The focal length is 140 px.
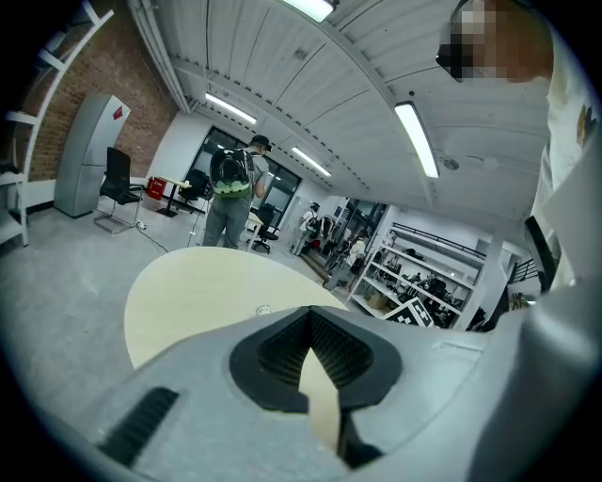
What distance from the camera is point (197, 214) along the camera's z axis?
3475 millimetres

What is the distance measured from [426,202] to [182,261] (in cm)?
418.1

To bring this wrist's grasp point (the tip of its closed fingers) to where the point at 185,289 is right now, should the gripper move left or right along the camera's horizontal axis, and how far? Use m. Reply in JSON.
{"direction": "left", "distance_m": 0.399}

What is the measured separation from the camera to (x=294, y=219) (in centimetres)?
482.7

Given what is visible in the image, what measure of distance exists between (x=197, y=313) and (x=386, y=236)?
3.314m

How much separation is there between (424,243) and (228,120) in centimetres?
608.7

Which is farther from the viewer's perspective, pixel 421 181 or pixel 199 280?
pixel 421 181

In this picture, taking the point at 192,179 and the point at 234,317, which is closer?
the point at 234,317

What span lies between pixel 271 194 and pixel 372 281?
167.66 inches

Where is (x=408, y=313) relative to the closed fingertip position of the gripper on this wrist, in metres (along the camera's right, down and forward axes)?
(0.164, 0.075, 0.084)

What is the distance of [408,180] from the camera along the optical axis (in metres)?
2.552

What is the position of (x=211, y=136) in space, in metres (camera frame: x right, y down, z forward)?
(-3.028, -3.212, 3.420)

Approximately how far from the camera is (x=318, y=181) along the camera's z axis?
531.3 centimetres

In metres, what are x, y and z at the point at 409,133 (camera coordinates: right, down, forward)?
(1.157, -1.188, 1.170)

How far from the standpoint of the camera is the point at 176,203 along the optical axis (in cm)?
316.6

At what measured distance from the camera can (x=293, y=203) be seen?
5167 millimetres

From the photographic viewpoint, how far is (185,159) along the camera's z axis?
10.315ft

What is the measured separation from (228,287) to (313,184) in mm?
5407

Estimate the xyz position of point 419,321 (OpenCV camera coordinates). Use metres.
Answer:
(0.188, 0.138, 0.179)

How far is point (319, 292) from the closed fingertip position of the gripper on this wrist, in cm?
82.3

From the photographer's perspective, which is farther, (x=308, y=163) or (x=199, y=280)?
(x=308, y=163)

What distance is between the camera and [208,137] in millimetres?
3384

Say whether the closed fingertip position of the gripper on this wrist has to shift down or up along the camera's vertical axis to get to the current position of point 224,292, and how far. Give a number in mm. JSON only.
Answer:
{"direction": "down", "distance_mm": 146}

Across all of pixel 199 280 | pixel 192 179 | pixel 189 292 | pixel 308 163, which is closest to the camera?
pixel 189 292

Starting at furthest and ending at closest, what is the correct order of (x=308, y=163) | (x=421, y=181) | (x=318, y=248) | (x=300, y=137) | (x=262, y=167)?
(x=318, y=248)
(x=308, y=163)
(x=300, y=137)
(x=421, y=181)
(x=262, y=167)

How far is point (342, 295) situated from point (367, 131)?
11.087 feet

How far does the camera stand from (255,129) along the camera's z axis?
3.512 metres
